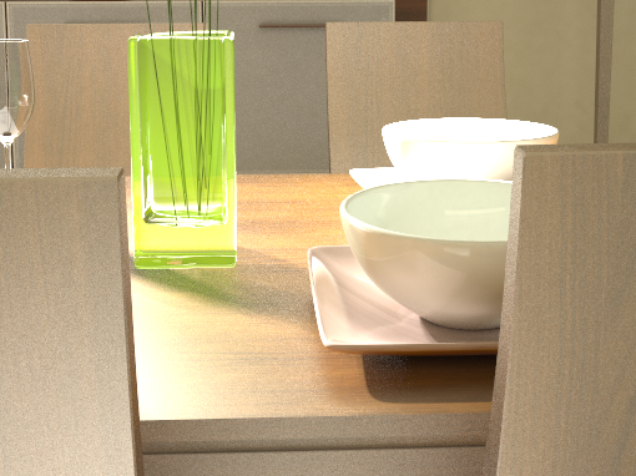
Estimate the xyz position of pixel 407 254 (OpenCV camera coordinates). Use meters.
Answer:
(0.07, 0.01, 0.90)

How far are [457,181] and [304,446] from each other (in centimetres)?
37

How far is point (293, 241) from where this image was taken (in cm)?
133

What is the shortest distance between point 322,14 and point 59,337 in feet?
10.1

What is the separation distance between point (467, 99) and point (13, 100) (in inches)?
41.4

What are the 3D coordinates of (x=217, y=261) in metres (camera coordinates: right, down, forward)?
(-0.11, 0.02, 1.20)

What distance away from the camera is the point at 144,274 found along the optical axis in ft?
3.87

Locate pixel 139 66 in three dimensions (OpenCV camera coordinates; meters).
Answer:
(-0.19, -0.18, 1.15)

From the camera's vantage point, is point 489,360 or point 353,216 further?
point 353,216

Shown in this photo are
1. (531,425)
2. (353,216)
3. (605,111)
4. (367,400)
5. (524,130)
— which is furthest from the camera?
(605,111)

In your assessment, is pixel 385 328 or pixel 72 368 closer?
pixel 72 368

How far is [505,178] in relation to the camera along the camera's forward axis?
139cm

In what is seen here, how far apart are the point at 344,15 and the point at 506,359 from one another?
9.86 ft

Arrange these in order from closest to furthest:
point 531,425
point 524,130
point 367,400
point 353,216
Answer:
point 531,425
point 367,400
point 353,216
point 524,130

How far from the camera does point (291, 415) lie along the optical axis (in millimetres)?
807

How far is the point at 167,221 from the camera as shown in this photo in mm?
1185

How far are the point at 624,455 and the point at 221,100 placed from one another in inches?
26.1

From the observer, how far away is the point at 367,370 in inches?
35.3

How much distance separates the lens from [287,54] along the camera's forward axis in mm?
3503

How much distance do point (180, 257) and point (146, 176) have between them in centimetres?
9

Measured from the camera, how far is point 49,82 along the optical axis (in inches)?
83.3

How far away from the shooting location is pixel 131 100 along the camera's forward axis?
116 centimetres

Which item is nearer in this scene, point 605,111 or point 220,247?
point 220,247
